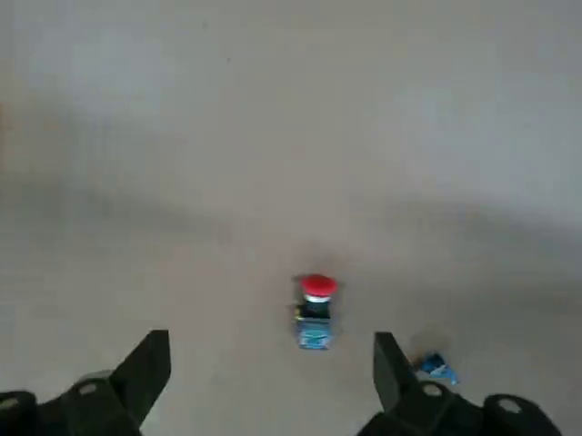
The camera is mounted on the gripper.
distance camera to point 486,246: 39 centimetres
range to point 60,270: 39 centimetres
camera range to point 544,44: 34 centimetres
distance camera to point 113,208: 37 centimetres
